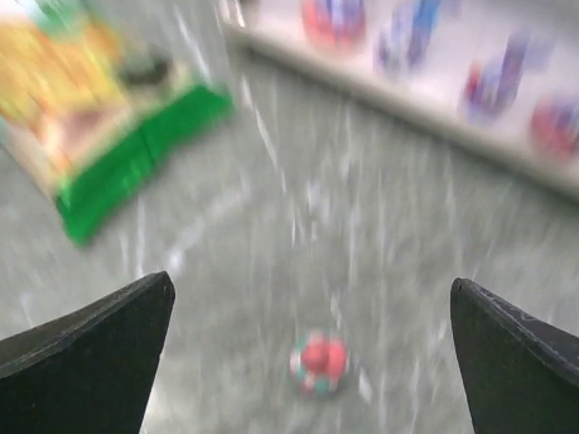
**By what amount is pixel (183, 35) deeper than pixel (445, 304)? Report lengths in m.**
0.096 m

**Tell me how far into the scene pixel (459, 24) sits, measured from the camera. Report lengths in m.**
0.517 m

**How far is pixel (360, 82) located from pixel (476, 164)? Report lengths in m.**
0.160 m

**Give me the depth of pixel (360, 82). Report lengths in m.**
0.459 m

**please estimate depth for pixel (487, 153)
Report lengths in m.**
0.524 m

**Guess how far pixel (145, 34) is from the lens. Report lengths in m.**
0.520 m

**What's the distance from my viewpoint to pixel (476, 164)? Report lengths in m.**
0.515 m

